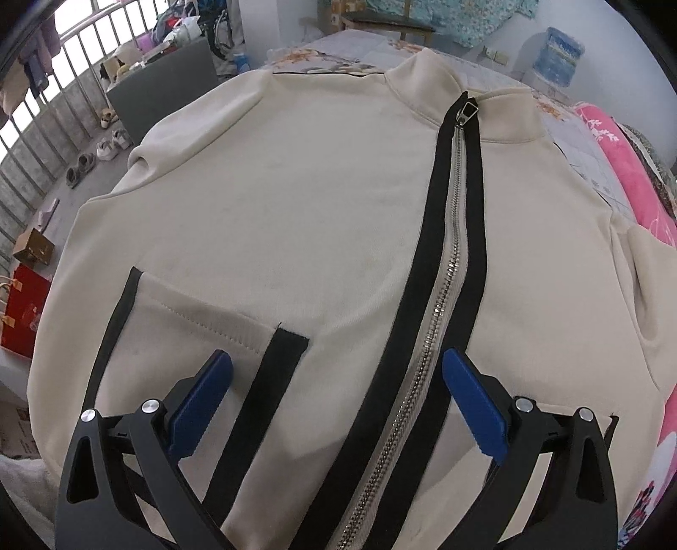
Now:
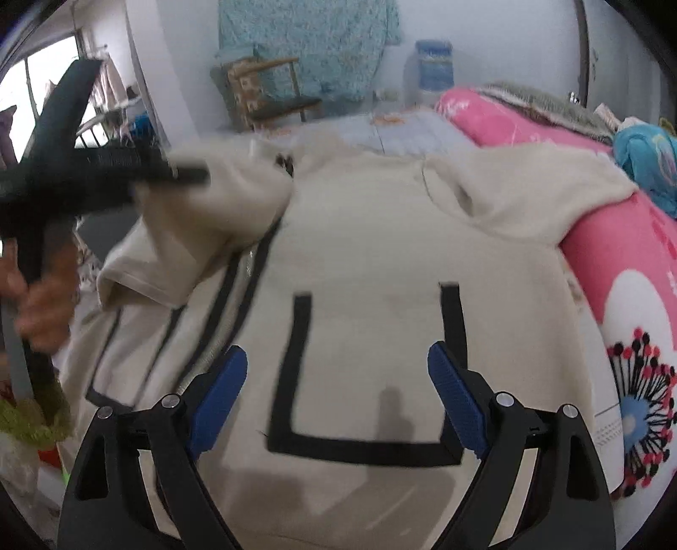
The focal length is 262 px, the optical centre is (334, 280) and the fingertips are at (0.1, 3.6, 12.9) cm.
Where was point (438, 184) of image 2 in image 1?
[621, 256]
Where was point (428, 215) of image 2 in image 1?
[622, 309]
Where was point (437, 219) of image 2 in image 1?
[626, 319]
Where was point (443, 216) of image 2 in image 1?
[629, 316]
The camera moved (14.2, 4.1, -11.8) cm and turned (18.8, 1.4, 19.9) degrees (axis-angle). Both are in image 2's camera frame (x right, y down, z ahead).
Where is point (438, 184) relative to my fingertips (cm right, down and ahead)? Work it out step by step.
In image 1: (621, 256)
Lens distortion: too large to triangulate
Depth ~ 26.9 cm
Right of the camera ~ 11.8 cm
Down from the camera ~ -11.0 cm
From the fingertips = (right, down, depth) - fingertips = (11.8, -11.0, 26.9) - (0.1, 3.6, 12.9) = (11.7, -14.6, 14.0) cm
Between the fingers? no
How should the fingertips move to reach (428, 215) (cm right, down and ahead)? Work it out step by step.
In image 1: (622, 309)
Lens distortion: too large to triangulate
Depth ~ 23.2 cm
Right of the camera ~ 8.9 cm
Down from the camera ~ -6.1 cm
From the fingertips = (right, down, depth) - fingertips = (8.9, -6.1, 23.2) - (0.1, 3.6, 12.9) = (8.8, -9.7, 10.3) cm
Between the fingers? no
